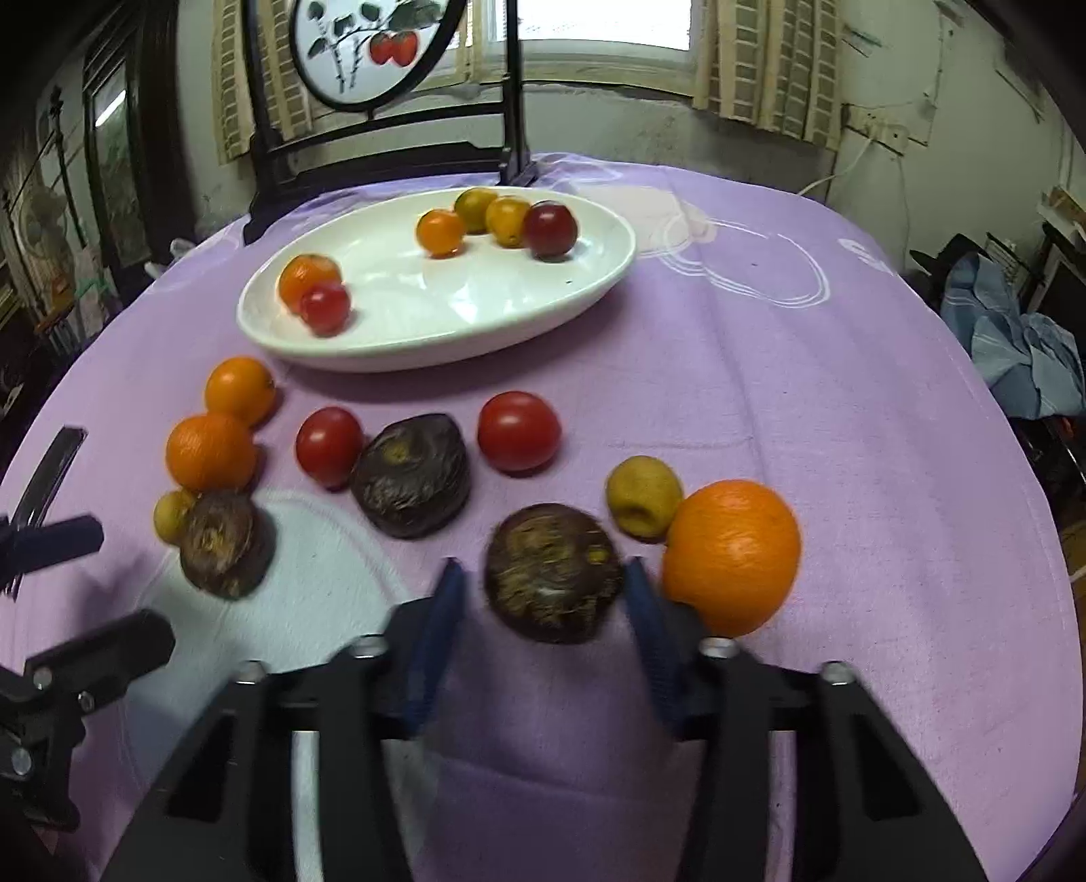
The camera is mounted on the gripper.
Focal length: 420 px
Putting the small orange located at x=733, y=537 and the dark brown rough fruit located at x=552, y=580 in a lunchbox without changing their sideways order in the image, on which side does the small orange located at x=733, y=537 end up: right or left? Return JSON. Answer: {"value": "right"}
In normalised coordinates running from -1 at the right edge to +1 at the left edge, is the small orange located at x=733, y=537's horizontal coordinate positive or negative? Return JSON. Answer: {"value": "negative"}
